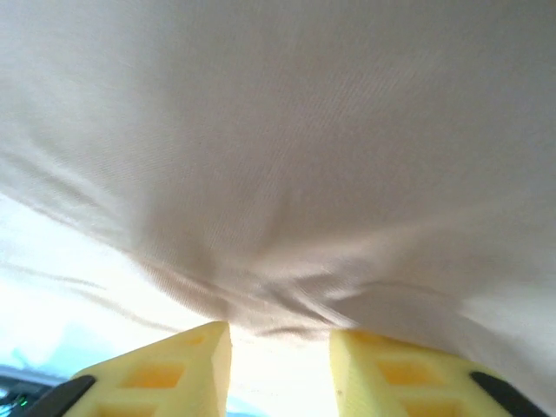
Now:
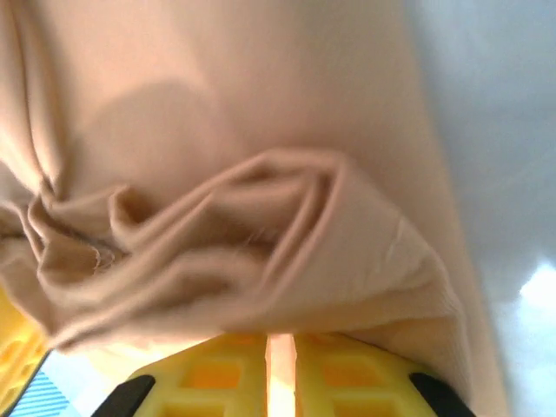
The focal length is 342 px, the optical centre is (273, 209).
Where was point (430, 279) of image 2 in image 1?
moved
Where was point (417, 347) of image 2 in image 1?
moved
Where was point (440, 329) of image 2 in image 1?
moved
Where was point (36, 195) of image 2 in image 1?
out of view
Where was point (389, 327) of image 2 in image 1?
moved
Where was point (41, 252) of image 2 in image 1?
out of view
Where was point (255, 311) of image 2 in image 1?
moved
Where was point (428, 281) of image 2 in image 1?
moved
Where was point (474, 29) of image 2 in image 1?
out of view
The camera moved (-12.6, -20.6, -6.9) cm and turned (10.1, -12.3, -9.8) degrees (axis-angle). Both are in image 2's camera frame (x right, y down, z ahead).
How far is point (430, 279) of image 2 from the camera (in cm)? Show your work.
In image 1: it moved, so can't triangulate
Depth by eye ≈ 6.5 cm
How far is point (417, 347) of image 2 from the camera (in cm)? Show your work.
In image 1: it moved, so can't triangulate
Depth by eye ≈ 6.9 cm
